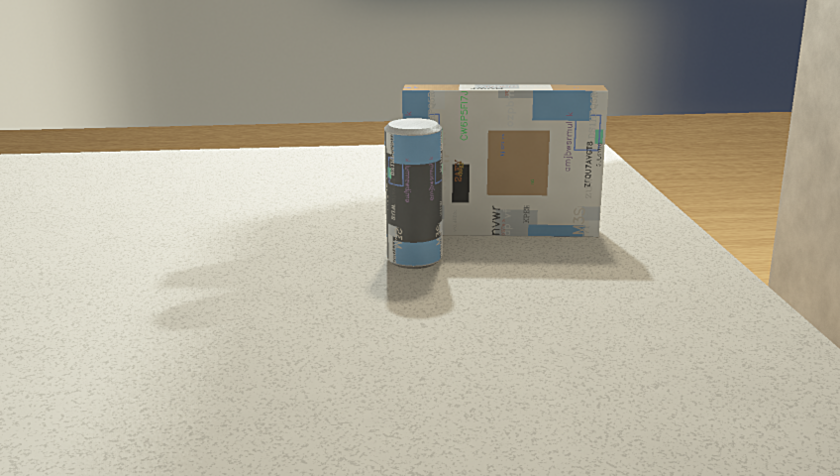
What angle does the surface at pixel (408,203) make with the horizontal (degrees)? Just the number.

90

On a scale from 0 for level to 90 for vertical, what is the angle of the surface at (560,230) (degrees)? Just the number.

90

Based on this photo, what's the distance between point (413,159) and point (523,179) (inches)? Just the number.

5.9

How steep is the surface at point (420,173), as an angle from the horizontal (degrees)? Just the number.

90

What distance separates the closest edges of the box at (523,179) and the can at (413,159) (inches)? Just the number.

1.8

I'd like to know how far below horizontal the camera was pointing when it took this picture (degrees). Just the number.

20

